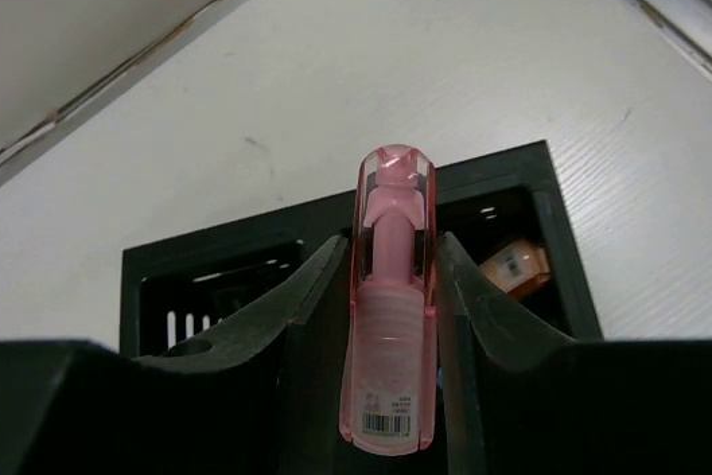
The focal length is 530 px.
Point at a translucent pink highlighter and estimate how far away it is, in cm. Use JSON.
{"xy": [390, 361], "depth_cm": 13.7}
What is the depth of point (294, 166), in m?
0.371
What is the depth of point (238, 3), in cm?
43.9
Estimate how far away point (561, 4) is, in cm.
35.6
